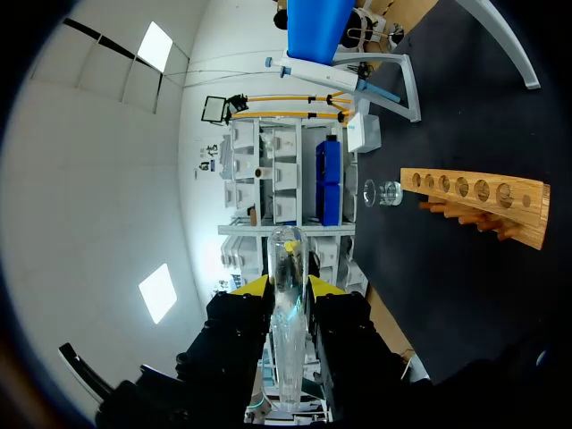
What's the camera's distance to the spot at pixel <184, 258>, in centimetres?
The camera is 251.8 centimetres from the spot at pixel <184, 258>.

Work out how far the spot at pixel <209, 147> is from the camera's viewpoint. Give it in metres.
2.298 metres.

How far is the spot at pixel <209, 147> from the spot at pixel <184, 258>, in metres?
It's about 1.697 metres.

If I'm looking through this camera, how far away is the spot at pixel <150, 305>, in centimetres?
Its depth is about 151.8 centimetres.

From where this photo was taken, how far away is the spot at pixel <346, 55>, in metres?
Depth: 0.259 metres.

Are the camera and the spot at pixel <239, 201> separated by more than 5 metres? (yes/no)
no

